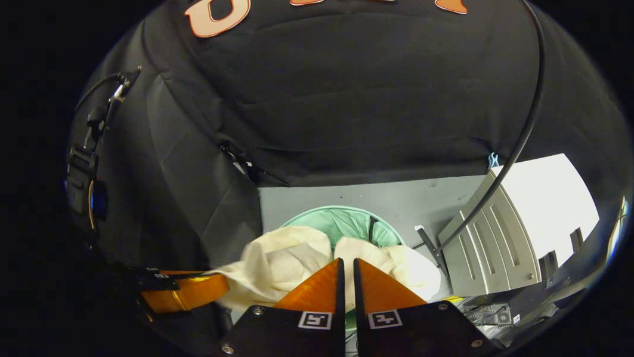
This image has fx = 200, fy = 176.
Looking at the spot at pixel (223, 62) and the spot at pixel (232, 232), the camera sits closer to the spot at pixel (223, 62).
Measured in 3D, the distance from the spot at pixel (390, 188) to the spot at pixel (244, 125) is 0.772 meters.
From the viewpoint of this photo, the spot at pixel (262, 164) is 0.914 meters away.
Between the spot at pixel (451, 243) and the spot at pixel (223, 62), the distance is 1.131 meters.
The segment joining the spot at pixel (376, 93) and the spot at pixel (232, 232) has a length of 0.932 meters.
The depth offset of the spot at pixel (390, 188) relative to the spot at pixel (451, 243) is 0.379 meters.
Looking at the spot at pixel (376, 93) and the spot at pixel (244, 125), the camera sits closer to the spot at pixel (376, 93).
